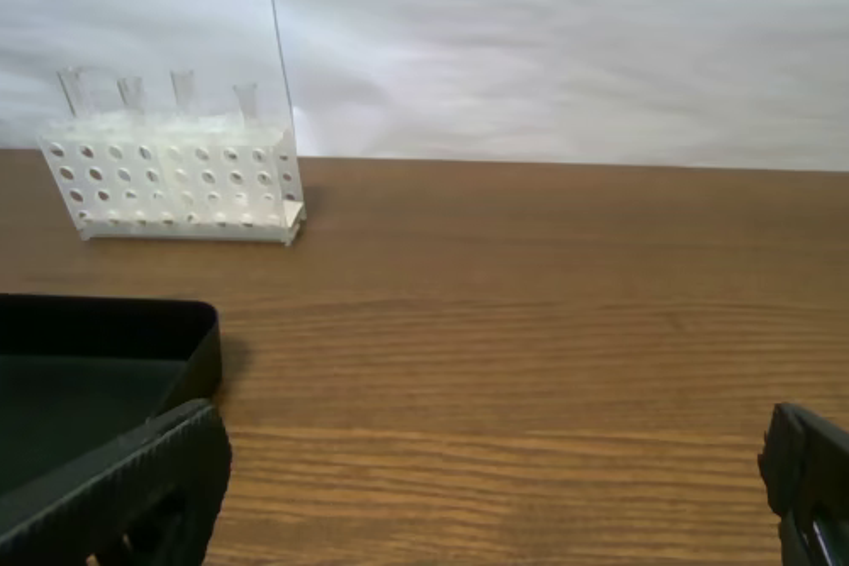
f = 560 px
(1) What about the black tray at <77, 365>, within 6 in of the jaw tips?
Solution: Nope.
